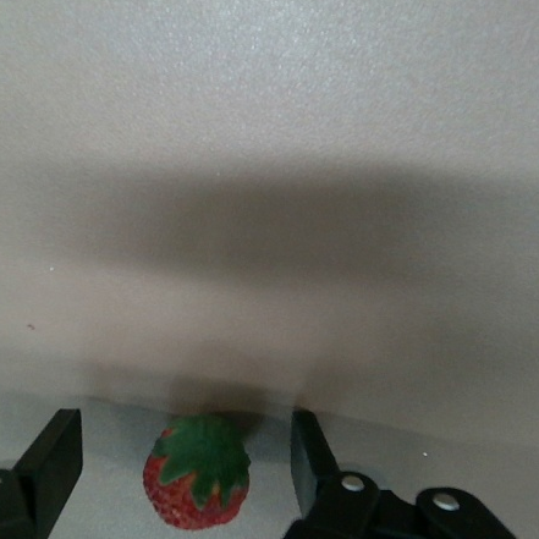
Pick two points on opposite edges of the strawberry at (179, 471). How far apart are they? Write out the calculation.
Physical size ≈ 2.9 cm
Opposite edges: (143, 471), (247, 471)
Size in pixels = 247 - 143 = 104 px
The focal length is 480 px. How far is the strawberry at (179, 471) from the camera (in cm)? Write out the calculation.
Distance from the camera = focal length · physical size / size in pixels = 480 · 2.9 / 104 = 13.4 cm
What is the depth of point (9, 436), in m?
0.165
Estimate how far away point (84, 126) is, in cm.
13.2
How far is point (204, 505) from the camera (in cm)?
12.3
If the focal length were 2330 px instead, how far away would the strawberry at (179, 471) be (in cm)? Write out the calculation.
Distance from the camera = focal length · physical size / size in pixels = 2330 · 2.9 / 104 = 65.0 cm
